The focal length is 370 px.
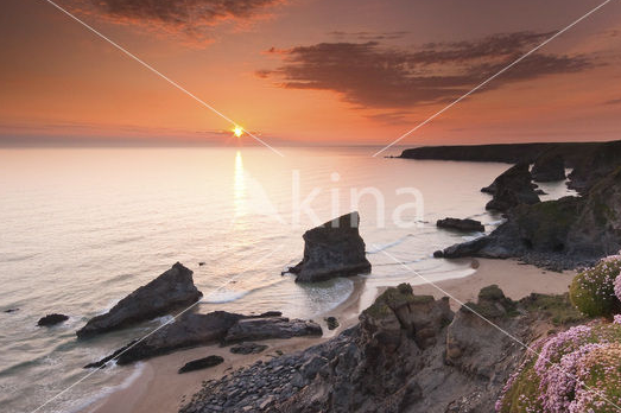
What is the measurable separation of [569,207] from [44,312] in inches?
2428

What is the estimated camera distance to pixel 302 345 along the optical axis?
28.2m

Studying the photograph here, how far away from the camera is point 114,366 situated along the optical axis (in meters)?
27.9

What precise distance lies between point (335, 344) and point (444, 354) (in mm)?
11516

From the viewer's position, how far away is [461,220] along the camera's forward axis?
6733 cm

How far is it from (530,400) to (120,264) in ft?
170

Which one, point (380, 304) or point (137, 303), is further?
point (137, 303)

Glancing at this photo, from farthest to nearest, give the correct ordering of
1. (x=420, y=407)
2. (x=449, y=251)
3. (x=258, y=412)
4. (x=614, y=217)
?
(x=449, y=251)
(x=614, y=217)
(x=258, y=412)
(x=420, y=407)

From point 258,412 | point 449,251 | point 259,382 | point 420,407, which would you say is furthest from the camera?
point 449,251

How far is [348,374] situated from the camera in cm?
1512

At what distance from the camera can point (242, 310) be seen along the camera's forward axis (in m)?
36.8

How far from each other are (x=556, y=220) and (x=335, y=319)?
34.6 metres

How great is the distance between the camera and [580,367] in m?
7.26

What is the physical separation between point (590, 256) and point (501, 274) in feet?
38.6

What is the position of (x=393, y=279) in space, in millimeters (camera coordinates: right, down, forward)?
(9779, 8528, 43286)

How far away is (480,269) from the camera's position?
43240 millimetres

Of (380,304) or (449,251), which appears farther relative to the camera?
(449,251)

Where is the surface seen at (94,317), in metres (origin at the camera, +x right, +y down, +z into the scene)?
(-18.57, 9.59, 33.47)

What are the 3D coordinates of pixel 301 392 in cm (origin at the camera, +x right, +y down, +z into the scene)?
(-37, 806, 1639)

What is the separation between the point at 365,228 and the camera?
69694 mm

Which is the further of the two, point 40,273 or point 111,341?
point 40,273

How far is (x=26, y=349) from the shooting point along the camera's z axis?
30.7 meters

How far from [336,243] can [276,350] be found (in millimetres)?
19430
